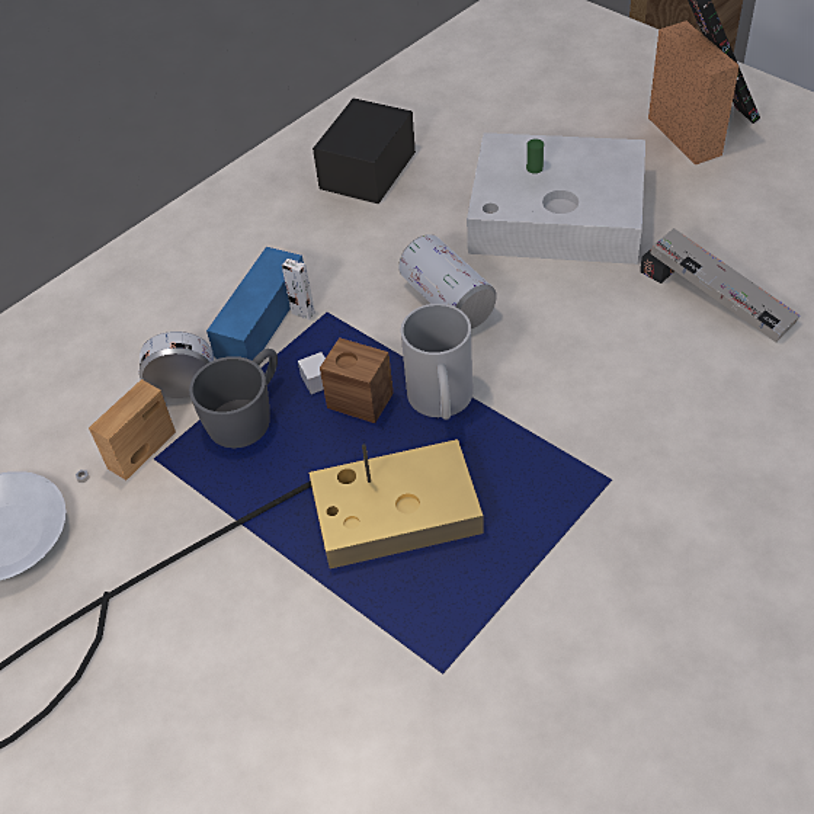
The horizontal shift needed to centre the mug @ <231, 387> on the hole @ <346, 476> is 171 mm.
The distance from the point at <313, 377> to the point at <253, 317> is 111 mm.
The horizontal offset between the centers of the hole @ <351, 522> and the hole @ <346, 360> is 192 mm.
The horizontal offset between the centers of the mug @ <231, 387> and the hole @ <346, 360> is 135 mm.
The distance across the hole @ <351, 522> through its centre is 16 mm.
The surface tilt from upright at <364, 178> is 0°.
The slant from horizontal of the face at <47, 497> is 38°.
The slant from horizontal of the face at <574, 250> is 90°.
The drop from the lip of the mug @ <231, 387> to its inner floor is 64 mm.
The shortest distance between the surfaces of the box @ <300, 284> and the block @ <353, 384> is 112 mm.
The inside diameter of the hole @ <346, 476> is 21 mm.
